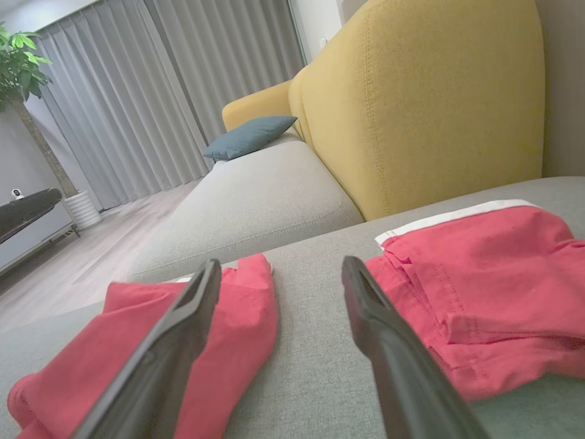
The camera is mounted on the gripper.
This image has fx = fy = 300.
depth at the surface at 173,73 - 3.44 meters
distant one of the surface at 139,137, the surface at 452,91 - the surface at 139,137
the surface at 48,167 distance to camera - 3.14 meters
